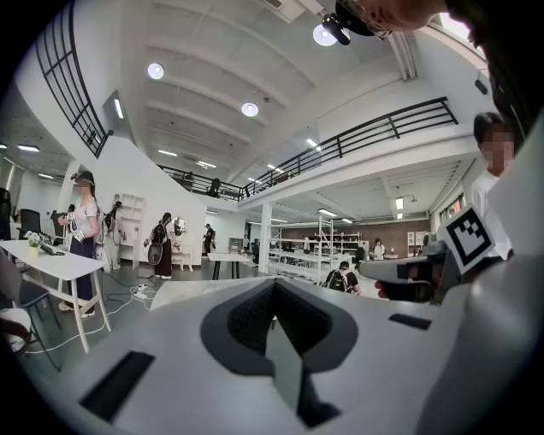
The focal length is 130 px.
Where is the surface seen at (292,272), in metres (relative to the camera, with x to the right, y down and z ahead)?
(0.528, 1.443, 3.226)

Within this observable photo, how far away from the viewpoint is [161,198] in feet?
10.187

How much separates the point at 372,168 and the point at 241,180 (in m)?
8.707

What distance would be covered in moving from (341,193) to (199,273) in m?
4.823

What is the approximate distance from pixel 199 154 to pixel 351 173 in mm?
8302

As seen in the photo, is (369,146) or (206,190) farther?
(206,190)

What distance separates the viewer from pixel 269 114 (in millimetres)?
4629

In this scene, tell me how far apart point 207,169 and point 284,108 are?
6511 mm

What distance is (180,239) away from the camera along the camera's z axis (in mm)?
3392

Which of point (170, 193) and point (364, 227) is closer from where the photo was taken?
point (170, 193)

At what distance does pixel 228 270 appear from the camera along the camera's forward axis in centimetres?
385.2

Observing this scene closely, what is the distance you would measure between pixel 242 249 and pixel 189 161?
21.698 feet

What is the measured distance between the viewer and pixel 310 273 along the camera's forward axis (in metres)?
2.954

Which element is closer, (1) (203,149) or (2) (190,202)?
(2) (190,202)

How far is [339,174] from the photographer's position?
96.65 inches

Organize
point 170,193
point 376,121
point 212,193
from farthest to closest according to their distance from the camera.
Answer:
point 212,193 > point 170,193 > point 376,121

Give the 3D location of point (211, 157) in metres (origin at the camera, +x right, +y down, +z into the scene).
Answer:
(-3.862, -3.840, 7.403)

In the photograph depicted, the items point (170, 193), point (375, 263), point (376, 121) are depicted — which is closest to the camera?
point (375, 263)

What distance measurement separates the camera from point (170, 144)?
571.8cm

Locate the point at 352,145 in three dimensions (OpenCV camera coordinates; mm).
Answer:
(1858, -1655, 2457)

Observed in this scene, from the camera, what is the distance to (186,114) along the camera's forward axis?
4052mm

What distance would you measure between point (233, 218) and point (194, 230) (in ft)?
11.189

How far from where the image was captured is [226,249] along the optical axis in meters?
6.664
